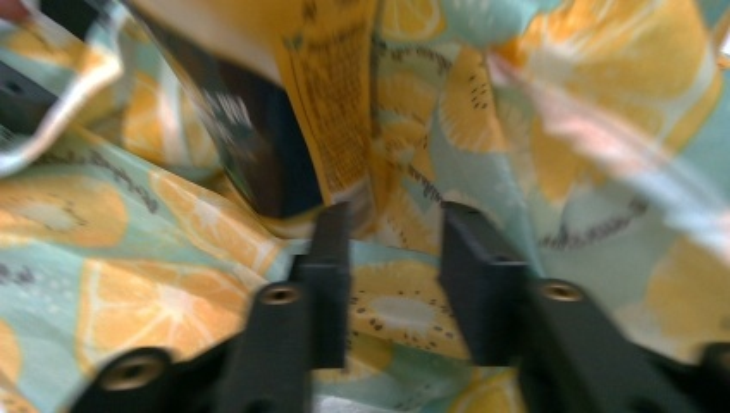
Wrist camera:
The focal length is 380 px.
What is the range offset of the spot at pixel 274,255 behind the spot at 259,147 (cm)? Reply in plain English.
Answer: Approximately 2.6 cm.
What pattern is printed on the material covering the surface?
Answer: The material is printed with slices of fruit, such as citrus and kiwi, along with dark lettering.
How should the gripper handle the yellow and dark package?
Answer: Grip it gently by its sides.
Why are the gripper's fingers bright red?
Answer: They are not red; they are black.
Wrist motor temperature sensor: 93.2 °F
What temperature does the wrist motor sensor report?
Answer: 93.2 °F
